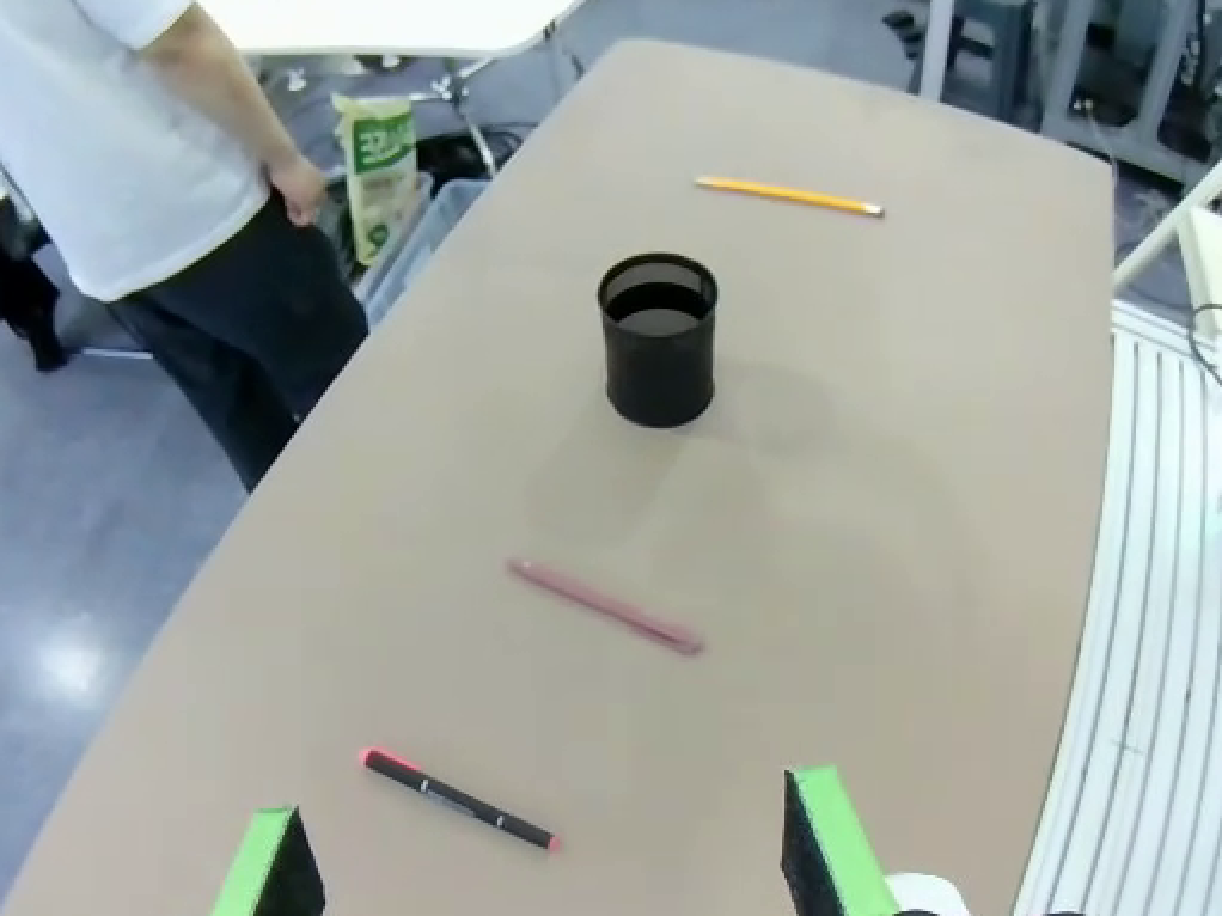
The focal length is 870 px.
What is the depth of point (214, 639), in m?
0.60
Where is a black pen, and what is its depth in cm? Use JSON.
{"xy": [374, 759], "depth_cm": 53.0}
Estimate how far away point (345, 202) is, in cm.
197.0
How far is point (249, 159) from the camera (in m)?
0.96
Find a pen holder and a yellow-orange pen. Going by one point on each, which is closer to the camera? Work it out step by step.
Pen holder: at (656, 297), depth: about 60.7 cm
Yellow-orange pen: at (709, 180), depth: about 76.1 cm
Depths: 60.7 < 76.1
Answer: pen holder
